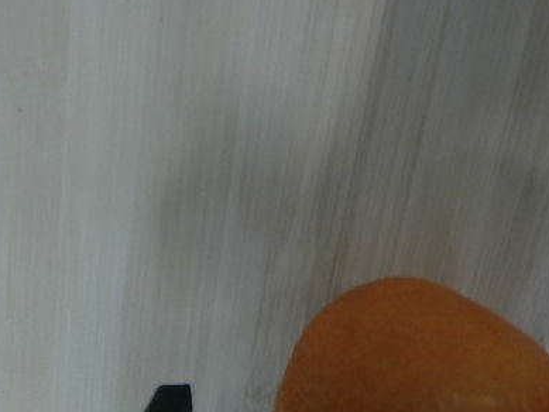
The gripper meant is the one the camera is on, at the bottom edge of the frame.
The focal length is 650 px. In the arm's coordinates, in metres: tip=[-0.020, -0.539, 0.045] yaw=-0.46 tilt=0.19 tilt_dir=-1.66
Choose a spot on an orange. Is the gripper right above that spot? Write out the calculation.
Orange: at (418, 397)
Where the gripper would land: (386, 400)
Error right in the image ≈ 0.005 m
Error up in the image ≈ 0.013 m
Image right, in the arm's axes = (cos(yaw), sin(yaw)) = (cos(-0.46), sin(-0.46)) = (0.896, -0.444)
Image up, in the arm's axes = (-sin(yaw), cos(yaw)) = (0.444, 0.896)
Move = error right · image right + error up · image up = 0.005 · (0.896, -0.444) + 0.013 · (0.444, 0.896) = (0.010, 0.009) m
Goal = tip + move = (-0.020, -0.539) + (0.010, 0.009) = (-0.010, -0.530) m
Distance to move = √(0.010² + 0.009²) = 0.013 m
Lined up (within 0.02 m)? 0.013 < 0.02, so yes
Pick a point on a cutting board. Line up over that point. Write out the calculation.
Cutting board: at (244, 79)
Where the gripper would land: (386, 400)
Error right in the image ≈ -0.032 m
Error up in the image ≈ 0.074 m
Image right, in the arm's axes = (cos(yaw), sin(yaw)) = (cos(-0.46), sin(-0.46)) = (0.896, -0.444)
Image up, in the arm's axes = (-sin(yaw), cos(yaw)) = (0.444, 0.896)
Move = error right · image right + error up · image up = -0.032 · (0.896, -0.444) + 0.074 · (0.444, 0.896) = (0.004, 0.081) m
Goal = tip + move = (-0.020, -0.539) + (0.004, 0.081) = (-0.016, -0.458) m
Distance to move = √(0.004² + 0.081²) = 0.081 m
Lined up before the move (within 0.02 m)? 0.081 ≥ 0.02, so no
